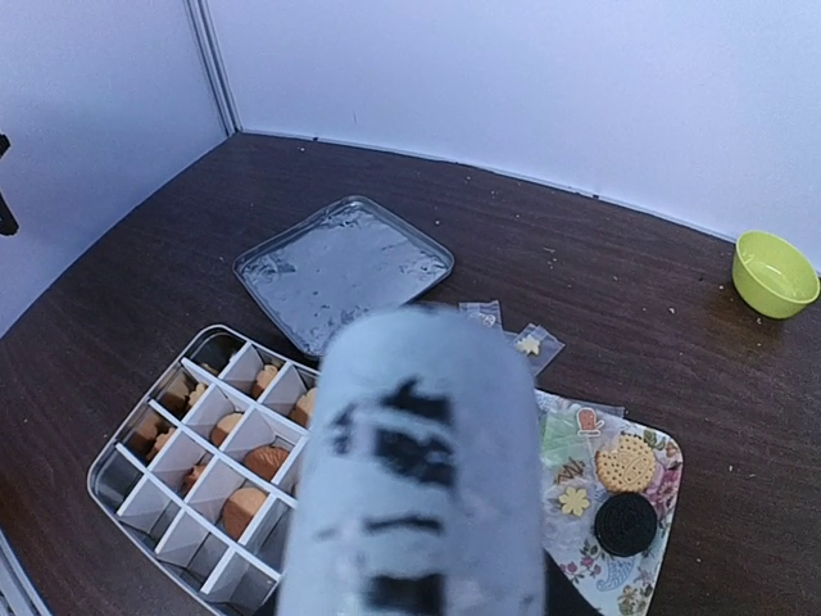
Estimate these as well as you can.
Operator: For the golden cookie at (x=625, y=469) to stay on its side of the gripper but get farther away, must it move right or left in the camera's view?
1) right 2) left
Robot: 1
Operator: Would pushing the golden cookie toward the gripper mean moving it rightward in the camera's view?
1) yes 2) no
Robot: 2
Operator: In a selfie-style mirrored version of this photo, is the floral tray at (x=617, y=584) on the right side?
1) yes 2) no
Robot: 2
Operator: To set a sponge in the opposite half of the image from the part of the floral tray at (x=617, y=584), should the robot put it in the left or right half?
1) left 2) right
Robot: 1
